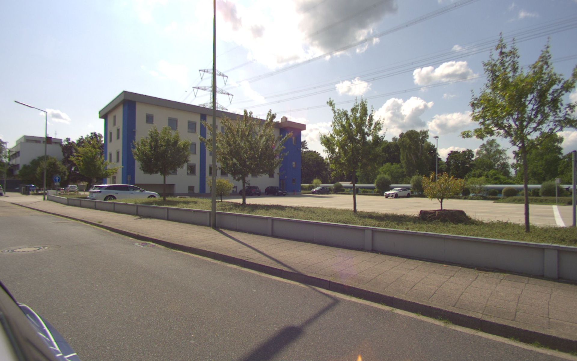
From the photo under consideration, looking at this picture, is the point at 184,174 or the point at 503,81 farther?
the point at 184,174

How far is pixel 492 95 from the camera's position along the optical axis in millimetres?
6137

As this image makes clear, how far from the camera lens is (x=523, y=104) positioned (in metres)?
6.00

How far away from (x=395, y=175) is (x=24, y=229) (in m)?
68.0

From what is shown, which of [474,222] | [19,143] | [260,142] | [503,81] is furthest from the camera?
[19,143]

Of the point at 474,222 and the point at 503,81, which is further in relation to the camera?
the point at 503,81

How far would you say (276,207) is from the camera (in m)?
8.39

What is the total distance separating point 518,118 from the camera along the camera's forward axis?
594 centimetres

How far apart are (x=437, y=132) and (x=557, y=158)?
60161 mm

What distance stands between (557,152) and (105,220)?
102 meters

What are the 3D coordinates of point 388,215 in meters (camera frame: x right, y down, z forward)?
(2.42, 0.81, 6.96)

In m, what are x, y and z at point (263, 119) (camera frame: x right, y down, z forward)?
(-0.97, -2.78, 14.29)

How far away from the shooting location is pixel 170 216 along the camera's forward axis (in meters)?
10.8

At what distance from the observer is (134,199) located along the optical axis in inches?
578

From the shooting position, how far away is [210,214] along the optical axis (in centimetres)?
1042

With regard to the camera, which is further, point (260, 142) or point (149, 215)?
point (260, 142)

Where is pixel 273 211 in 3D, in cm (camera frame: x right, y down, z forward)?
(-31, 88, 842)

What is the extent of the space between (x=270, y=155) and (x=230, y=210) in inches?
200

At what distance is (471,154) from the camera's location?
259 ft

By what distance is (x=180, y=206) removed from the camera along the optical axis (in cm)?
1173

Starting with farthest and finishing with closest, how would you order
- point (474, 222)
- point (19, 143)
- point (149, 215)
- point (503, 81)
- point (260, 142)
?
point (19, 143), point (260, 142), point (149, 215), point (503, 81), point (474, 222)

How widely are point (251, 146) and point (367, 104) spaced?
5.11m

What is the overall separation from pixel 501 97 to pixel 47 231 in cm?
1118
